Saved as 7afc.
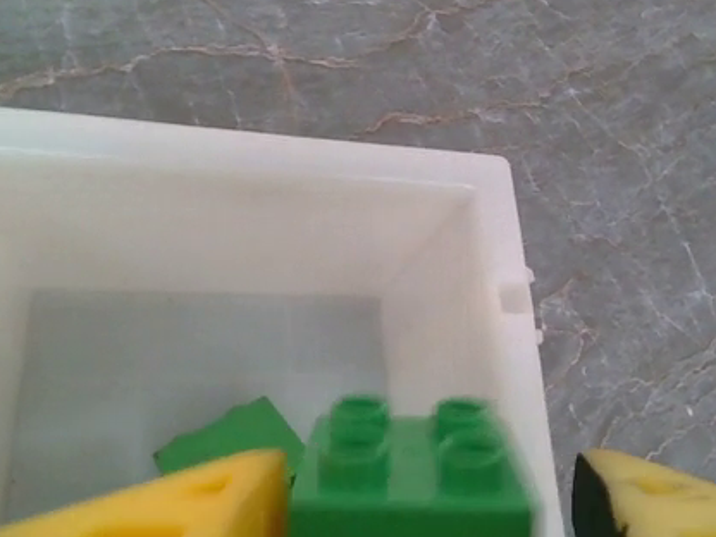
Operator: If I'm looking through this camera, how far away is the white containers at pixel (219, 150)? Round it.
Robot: ~14 cm
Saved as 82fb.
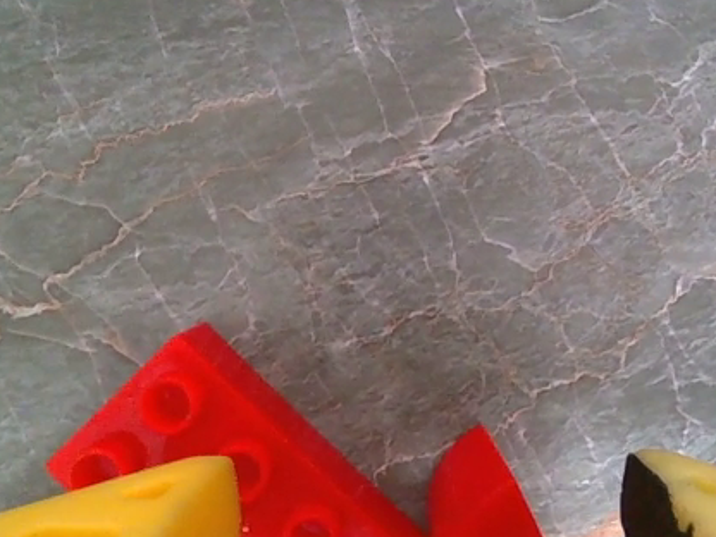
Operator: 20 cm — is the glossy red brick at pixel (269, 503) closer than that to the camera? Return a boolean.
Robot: true
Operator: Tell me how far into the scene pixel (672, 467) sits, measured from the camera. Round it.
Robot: ~8 cm
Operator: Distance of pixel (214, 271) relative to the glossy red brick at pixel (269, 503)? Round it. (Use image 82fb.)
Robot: ~5 cm
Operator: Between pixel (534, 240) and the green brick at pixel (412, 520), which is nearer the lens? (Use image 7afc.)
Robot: the green brick at pixel (412, 520)
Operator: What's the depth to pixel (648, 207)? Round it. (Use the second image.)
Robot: ~13 cm
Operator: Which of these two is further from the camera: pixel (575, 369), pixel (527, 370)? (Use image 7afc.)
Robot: pixel (575, 369)
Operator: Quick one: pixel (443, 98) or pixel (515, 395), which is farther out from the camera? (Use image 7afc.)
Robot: pixel (443, 98)
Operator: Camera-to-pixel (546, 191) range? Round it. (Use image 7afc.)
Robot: ~25 cm
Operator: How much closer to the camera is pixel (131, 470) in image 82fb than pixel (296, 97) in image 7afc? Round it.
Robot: 12 cm
